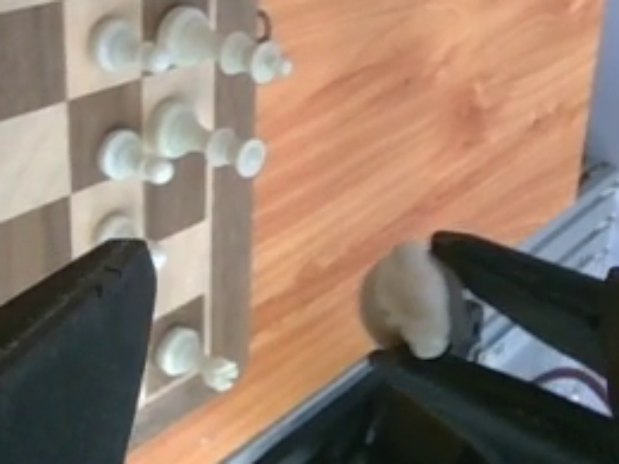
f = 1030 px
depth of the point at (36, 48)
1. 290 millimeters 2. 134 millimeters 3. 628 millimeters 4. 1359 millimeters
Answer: 1. 290 millimeters
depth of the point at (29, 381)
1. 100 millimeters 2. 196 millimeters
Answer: 1. 100 millimeters
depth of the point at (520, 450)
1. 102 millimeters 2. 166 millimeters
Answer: 2. 166 millimeters
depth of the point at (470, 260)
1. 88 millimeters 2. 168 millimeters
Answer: 2. 168 millimeters
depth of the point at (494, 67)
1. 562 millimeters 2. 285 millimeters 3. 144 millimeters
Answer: 1. 562 millimeters
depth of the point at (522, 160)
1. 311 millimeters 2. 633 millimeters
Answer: 2. 633 millimeters
